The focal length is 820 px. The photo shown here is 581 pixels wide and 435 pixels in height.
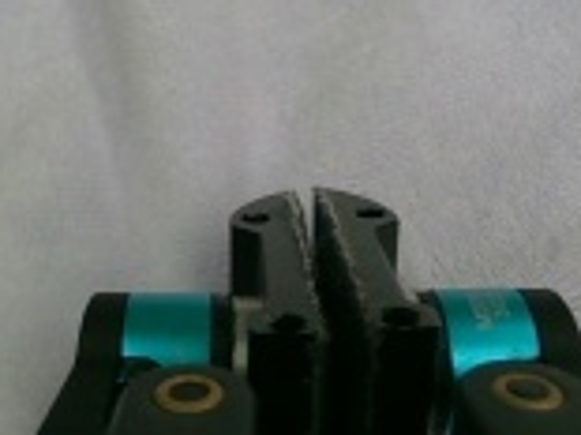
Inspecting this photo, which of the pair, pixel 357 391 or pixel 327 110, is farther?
pixel 327 110

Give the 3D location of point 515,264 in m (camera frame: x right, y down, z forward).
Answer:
(0.040, 0.009, 0.150)

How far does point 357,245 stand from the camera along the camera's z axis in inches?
3.75

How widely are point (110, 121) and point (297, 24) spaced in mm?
45

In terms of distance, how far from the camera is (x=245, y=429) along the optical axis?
6.6 centimetres

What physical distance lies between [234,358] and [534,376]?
3.0 centimetres

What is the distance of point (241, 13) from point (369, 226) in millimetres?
80

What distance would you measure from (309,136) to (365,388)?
0.081 m

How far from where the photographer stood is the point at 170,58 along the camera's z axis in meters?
0.157

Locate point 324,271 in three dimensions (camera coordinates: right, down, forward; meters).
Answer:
(0.004, 0.007, 0.102)

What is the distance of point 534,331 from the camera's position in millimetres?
86

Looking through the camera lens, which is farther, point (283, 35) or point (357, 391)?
point (283, 35)

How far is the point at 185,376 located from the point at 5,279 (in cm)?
7.1

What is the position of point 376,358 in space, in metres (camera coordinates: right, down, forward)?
(0.008, 0.014, 0.081)

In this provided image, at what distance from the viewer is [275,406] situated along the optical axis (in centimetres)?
8.2

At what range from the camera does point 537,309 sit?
0.287 feet

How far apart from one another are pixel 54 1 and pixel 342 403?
0.111 m

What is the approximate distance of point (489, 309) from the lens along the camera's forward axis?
0.087 meters

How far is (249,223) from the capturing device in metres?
0.108

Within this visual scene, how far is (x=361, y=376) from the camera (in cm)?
8.4
